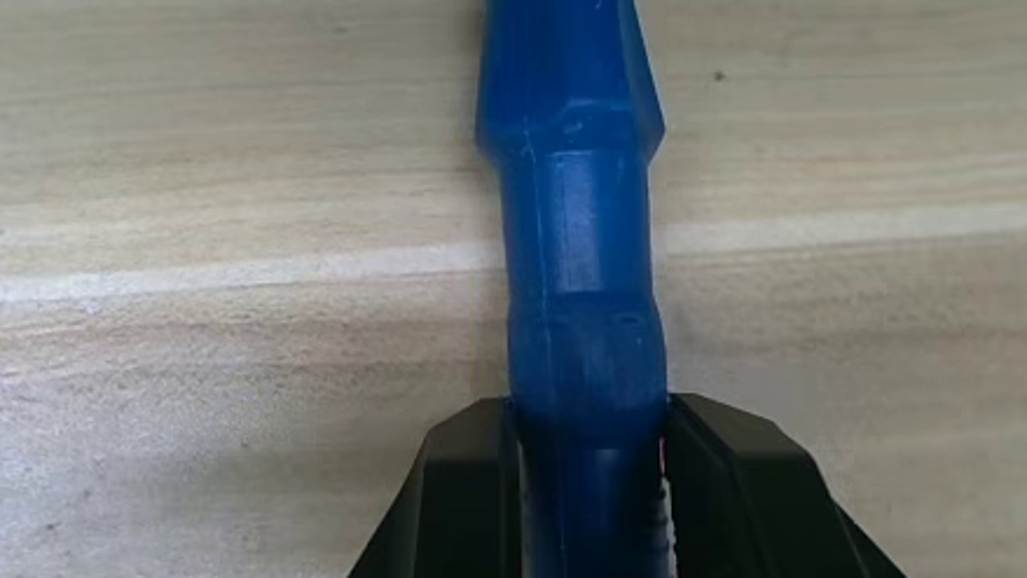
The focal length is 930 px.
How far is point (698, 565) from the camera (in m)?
0.085
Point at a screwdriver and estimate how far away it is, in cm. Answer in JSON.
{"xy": [576, 338], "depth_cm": 9.7}
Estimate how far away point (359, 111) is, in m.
0.119
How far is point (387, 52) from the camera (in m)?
0.121
